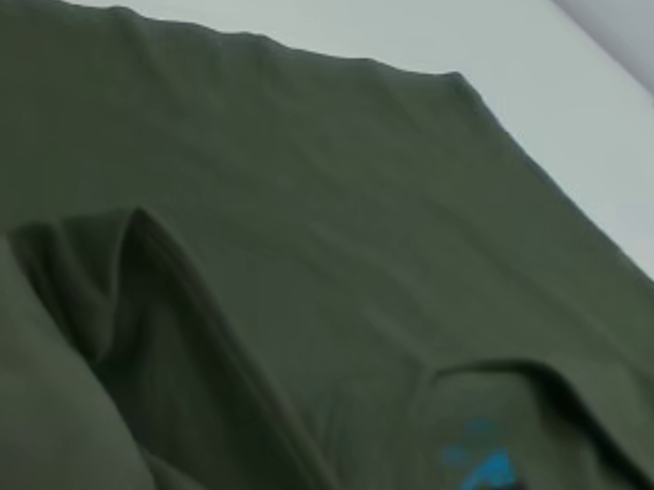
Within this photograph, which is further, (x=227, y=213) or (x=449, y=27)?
(x=449, y=27)

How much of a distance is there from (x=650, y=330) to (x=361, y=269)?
15.8 centimetres

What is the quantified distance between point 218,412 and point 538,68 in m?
0.592

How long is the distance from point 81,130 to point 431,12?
42.4 centimetres

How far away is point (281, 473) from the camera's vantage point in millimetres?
344

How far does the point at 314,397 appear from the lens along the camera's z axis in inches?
16.41

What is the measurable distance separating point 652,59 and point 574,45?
7.4 centimetres

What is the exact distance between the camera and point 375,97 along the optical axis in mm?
652

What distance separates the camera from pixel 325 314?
0.465 m

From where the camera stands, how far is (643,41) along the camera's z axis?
3.411ft

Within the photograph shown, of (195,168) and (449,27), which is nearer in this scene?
(195,168)

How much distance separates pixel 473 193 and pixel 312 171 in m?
0.099

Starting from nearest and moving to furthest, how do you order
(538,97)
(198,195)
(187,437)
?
1. (187,437)
2. (198,195)
3. (538,97)

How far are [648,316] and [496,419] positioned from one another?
177 mm

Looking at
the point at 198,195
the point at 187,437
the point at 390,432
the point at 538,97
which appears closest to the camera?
the point at 187,437

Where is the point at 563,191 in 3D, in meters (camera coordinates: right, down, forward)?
(0.125, -0.029, 0.727)

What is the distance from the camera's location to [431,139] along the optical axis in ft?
2.130

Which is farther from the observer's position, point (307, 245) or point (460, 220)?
point (460, 220)

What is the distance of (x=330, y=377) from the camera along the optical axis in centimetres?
43.2

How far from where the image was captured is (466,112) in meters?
0.698

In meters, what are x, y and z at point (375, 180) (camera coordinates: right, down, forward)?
(0.020, -0.027, 0.576)

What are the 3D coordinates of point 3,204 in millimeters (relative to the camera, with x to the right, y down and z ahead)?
(-97, -12, 406)

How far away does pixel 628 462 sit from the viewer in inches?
18.39
